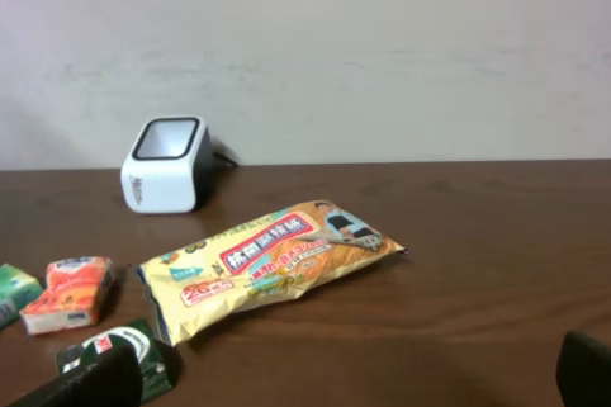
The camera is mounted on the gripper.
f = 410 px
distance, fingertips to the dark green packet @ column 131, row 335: 257 mm
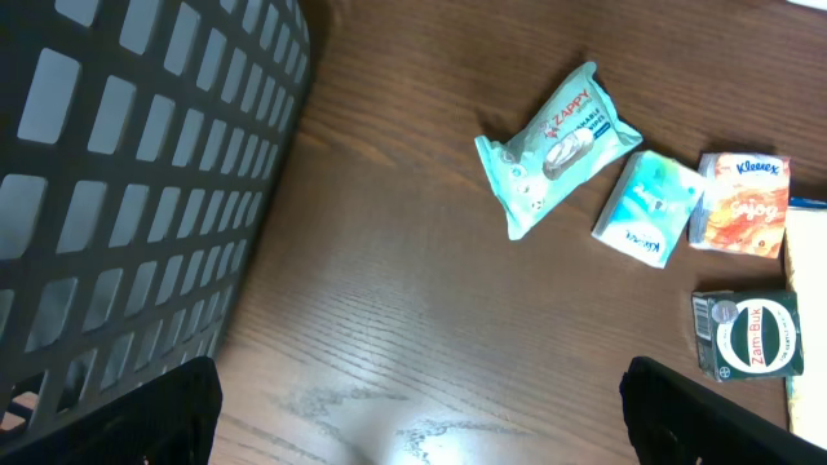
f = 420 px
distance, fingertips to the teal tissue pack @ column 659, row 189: 278 mm
